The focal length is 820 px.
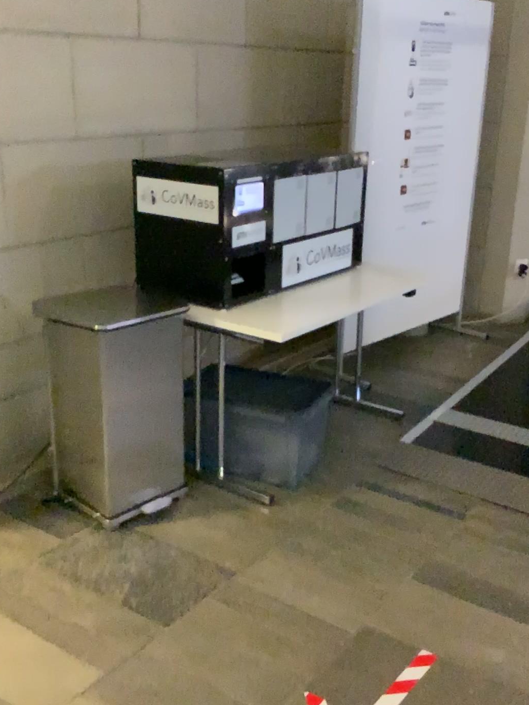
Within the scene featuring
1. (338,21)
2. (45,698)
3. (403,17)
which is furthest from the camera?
(338,21)

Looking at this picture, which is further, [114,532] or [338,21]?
[338,21]

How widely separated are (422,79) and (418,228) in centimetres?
80

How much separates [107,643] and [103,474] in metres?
0.69

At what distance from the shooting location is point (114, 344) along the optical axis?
272cm

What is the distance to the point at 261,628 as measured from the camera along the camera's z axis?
2.40 m

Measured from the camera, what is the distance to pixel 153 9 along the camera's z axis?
3.60 m

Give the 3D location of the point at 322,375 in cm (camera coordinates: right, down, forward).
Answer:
(28, 11, 403)

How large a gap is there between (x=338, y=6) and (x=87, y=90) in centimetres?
197

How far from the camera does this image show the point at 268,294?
10.6ft

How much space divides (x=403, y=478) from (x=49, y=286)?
65.5 inches

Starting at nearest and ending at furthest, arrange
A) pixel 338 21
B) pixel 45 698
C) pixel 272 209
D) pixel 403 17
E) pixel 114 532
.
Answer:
1. pixel 45 698
2. pixel 114 532
3. pixel 272 209
4. pixel 403 17
5. pixel 338 21

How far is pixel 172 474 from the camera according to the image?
3.23 m

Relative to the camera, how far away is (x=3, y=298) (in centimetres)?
325

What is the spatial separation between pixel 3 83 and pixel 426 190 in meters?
2.38

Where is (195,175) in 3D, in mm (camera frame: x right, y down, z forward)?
(-254, -654, 3046)

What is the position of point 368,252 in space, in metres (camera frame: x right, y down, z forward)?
(0.58, -0.56, 4.60)

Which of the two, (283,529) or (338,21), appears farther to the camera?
(338,21)

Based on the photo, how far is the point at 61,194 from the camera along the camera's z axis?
3.41m

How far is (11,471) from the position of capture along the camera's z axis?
11.1 ft

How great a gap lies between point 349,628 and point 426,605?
0.27 meters

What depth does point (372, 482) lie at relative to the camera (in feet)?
10.8

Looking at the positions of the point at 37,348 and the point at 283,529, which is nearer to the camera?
the point at 283,529
